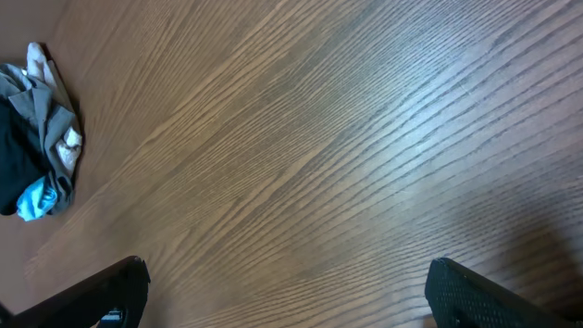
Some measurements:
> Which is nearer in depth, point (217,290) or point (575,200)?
Point (575,200)
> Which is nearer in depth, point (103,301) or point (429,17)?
Point (103,301)
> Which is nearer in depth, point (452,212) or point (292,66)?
Point (452,212)
